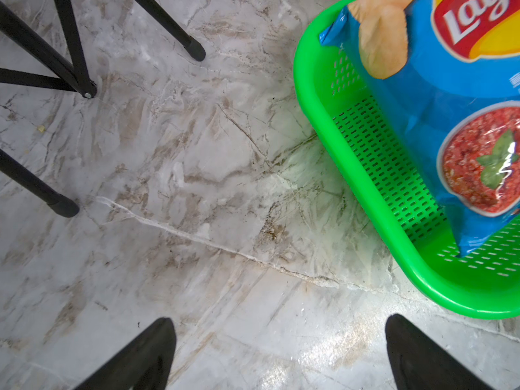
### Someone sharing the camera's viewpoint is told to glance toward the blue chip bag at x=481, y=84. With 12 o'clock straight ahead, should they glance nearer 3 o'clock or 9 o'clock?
3 o'clock.

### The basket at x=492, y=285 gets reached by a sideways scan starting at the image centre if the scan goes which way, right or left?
Right.

